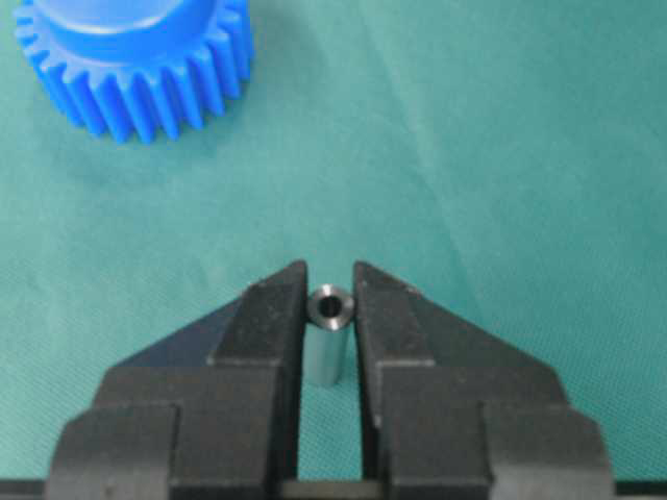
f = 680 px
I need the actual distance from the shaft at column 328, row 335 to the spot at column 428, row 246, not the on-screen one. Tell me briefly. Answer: Straight line: 8 centimetres.
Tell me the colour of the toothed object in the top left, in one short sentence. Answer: It is bright blue.
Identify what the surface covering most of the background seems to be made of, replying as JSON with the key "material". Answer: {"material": "fabric"}
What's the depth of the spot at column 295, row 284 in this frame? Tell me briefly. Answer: About 13 centimetres.
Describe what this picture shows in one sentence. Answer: A dark two-fingered gripper is positioned around a small pale cylindrical piece with a hole in its end, above a green cloth-like surface with a blue gear at the upper left.
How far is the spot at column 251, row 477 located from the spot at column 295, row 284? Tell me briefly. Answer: It's about 6 centimetres.
